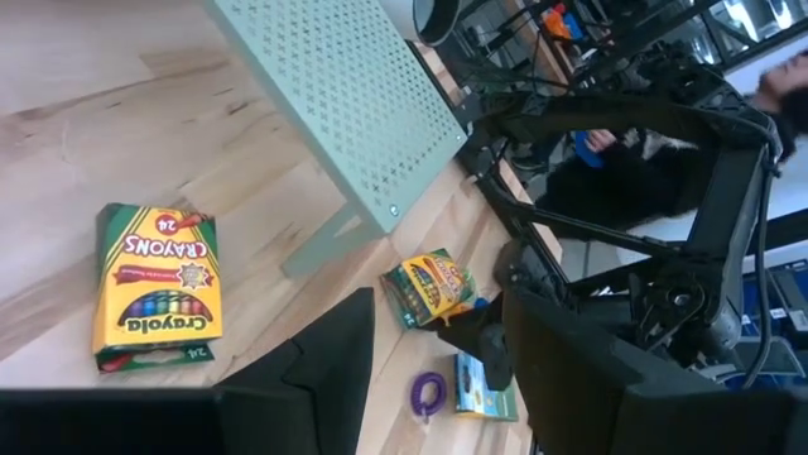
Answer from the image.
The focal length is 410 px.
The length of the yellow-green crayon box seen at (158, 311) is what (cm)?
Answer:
~11.0 cm
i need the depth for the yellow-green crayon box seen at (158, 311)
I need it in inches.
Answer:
~10.6 in
